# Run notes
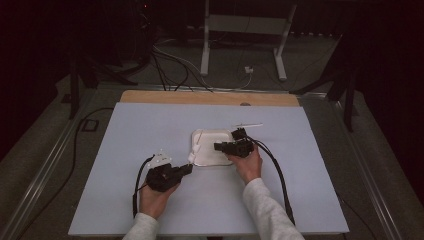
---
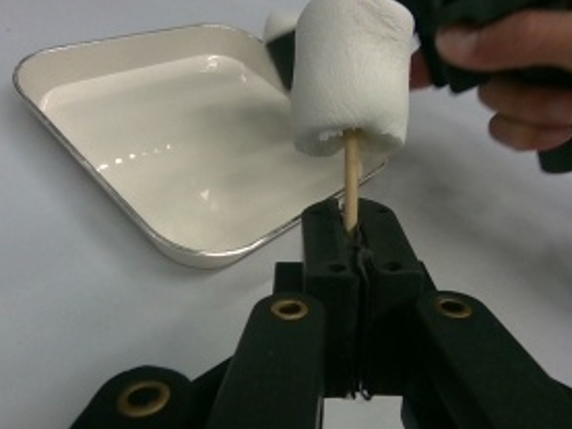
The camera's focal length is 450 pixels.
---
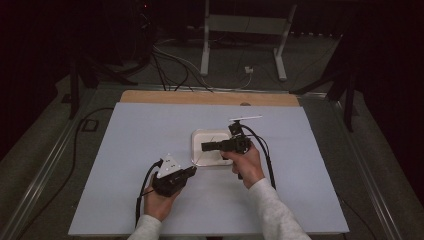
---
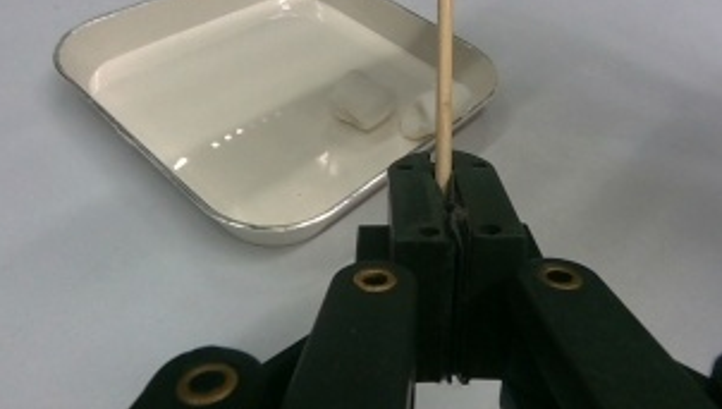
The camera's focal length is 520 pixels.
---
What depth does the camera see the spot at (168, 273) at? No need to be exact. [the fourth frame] 18 centimetres
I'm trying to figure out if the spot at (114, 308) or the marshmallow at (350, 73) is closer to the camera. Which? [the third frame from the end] the marshmallow at (350, 73)
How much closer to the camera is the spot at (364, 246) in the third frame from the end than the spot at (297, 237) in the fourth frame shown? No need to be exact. 9 centimetres
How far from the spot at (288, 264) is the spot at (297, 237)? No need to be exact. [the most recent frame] 1 centimetre
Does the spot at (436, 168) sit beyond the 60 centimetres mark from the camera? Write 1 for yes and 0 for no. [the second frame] 0
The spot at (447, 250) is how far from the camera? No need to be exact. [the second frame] 24 centimetres
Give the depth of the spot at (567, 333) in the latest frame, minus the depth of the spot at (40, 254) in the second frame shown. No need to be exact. -11 centimetres
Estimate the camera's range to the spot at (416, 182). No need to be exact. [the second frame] 27 centimetres
